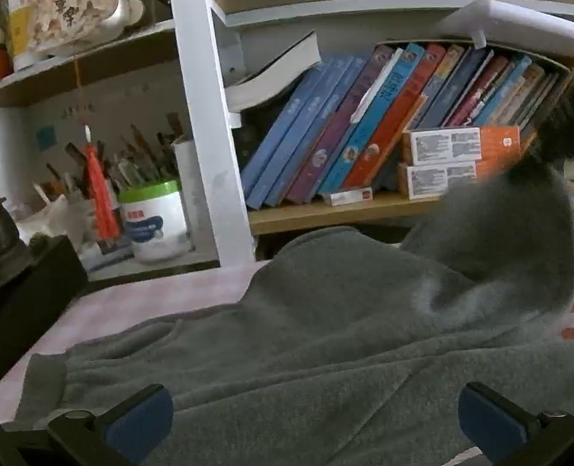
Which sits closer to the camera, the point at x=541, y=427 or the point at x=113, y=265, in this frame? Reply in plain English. The point at x=541, y=427 is nearer.
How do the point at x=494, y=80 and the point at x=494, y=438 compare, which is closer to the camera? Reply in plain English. The point at x=494, y=438 is in front.
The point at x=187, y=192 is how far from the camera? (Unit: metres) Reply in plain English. 0.555 m from the camera.
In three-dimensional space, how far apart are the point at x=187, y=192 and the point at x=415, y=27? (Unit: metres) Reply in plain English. Around 0.403 m, point to point.
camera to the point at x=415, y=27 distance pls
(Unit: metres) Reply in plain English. Approximately 0.590 m.
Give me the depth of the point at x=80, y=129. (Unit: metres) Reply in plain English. It's about 0.754 m away.
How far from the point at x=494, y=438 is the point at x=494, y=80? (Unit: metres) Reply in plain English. Straight line: 0.544 m.
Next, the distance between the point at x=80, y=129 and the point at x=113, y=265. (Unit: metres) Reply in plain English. approx 0.334 m
